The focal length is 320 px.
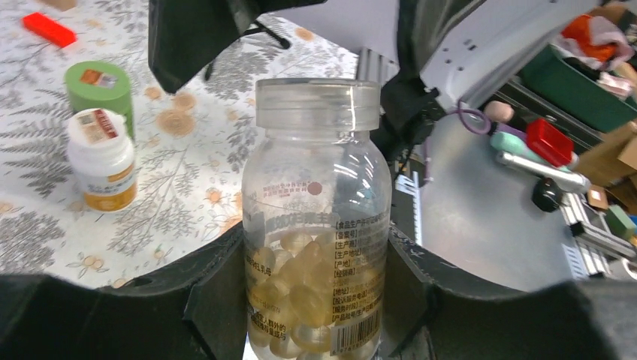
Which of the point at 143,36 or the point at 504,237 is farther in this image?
the point at 504,237

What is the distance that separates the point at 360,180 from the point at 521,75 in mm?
886

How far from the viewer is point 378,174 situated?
0.325ft

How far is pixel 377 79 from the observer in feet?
2.231

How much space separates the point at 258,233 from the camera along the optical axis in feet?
0.321

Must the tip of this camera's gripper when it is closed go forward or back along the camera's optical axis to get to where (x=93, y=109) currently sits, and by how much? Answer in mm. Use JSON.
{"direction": "forward", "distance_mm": 113}

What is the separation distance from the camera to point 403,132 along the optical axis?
17.38 inches

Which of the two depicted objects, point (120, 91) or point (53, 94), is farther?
point (53, 94)

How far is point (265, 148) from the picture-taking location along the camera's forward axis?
0.098 metres

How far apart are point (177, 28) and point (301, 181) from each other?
0.079 m

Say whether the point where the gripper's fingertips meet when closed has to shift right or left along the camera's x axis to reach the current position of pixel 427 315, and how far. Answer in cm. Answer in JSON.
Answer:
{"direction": "right", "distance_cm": 2.7}

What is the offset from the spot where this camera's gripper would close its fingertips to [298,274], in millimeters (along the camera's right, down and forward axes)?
(-4, 8, -54)

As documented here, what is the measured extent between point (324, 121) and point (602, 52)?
1043mm

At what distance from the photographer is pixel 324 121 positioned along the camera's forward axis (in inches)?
3.51

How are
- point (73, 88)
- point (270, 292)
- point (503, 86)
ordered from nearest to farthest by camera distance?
point (270, 292) < point (73, 88) < point (503, 86)

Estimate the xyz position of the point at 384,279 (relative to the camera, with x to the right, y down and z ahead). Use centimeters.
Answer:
(2.2, 3.4, 11.3)

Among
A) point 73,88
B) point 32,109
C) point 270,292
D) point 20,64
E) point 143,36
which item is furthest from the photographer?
point 143,36

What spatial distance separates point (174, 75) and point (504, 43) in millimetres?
389

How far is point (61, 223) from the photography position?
306 millimetres

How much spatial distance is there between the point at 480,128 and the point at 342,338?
750 mm

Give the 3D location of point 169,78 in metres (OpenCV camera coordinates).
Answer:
(-0.055, -0.038, 0.117)

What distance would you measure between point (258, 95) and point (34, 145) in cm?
36.9

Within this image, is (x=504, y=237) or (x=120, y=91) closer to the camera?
(x=120, y=91)

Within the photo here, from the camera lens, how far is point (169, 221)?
13.69 inches

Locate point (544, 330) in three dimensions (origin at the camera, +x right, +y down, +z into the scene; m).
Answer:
(0.029, 0.019, 0.041)

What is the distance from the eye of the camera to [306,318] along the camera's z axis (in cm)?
9.7

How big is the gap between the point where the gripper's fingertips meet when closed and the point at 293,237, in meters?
0.056
